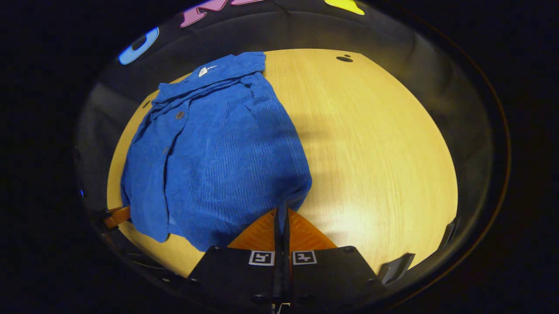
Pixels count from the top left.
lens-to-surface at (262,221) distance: 11.6cm
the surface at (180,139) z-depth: 19.7cm
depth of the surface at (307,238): 9.0cm
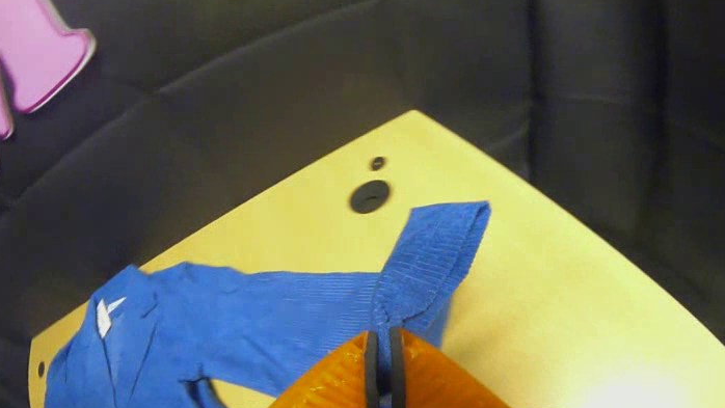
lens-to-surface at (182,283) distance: 37.7cm
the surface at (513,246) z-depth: 26.7cm
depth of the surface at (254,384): 24.3cm
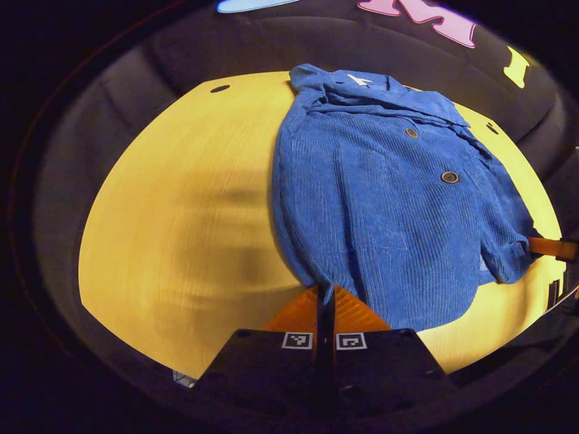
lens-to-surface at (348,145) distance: 21.1cm
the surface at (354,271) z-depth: 14.3cm
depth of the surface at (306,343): 7.0cm
